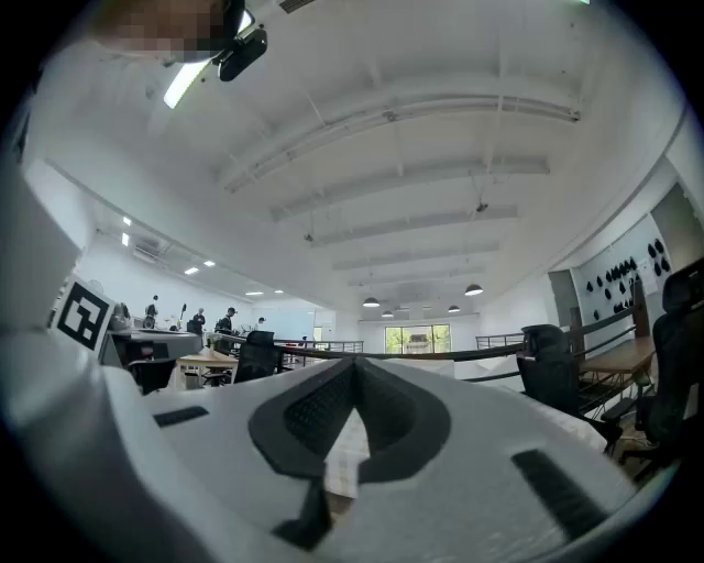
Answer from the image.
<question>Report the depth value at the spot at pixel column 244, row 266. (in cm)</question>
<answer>Roughly 332.3cm.</answer>
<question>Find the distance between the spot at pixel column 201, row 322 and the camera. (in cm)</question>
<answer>Roughly 488.9cm.</answer>
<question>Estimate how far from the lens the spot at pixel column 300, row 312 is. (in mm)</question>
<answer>It's about 6291mm away.</answer>
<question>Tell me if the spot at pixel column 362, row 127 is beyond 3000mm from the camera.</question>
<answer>No</answer>
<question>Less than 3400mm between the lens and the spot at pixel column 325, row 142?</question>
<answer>Yes</answer>
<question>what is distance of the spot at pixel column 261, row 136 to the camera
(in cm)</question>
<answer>It's roughly 171.2cm from the lens.</answer>
